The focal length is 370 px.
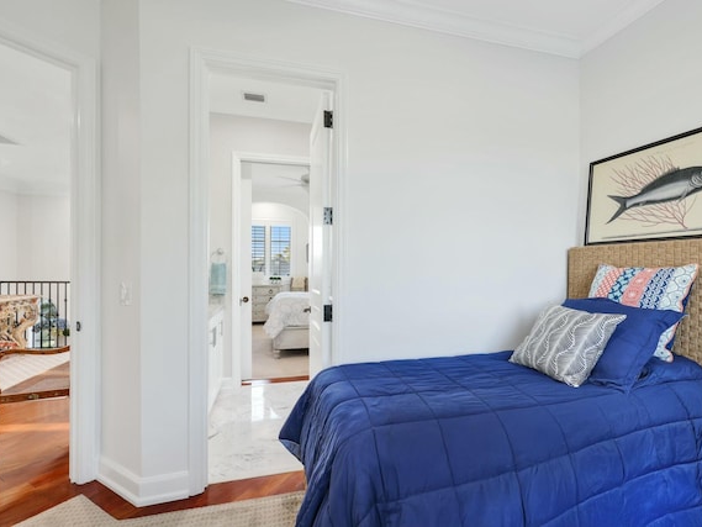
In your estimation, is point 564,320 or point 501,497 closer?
point 501,497

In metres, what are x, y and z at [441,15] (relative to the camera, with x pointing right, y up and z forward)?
(0.53, 1.44, 2.13)

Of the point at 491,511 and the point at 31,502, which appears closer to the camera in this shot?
the point at 491,511

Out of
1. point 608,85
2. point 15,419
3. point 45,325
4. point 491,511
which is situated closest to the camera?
point 491,511

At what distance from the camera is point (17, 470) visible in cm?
216

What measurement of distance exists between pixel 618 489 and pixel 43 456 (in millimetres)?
3053

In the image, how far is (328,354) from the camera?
2.10 meters

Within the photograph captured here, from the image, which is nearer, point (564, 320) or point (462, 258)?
point (564, 320)

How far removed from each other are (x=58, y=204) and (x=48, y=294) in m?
1.82

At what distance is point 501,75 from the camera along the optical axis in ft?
7.50

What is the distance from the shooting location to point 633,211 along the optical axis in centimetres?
211

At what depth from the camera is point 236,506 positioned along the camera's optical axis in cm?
183

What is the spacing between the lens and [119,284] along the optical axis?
6.42ft

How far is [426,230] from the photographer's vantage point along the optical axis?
2161 millimetres

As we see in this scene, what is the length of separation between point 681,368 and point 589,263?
0.80 metres

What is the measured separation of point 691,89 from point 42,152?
21.8 ft

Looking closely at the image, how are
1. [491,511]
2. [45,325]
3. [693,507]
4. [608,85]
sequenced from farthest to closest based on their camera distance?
1. [45,325]
2. [608,85]
3. [693,507]
4. [491,511]

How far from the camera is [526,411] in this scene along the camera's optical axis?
127 cm

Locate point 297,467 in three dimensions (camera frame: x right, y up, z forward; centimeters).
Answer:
(-32, -123, 223)

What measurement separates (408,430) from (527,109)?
7.02ft

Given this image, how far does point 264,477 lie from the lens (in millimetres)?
2121

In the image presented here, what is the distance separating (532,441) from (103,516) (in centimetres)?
196

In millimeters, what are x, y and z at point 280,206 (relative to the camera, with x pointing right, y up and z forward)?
(-1712, 1389, 9048)
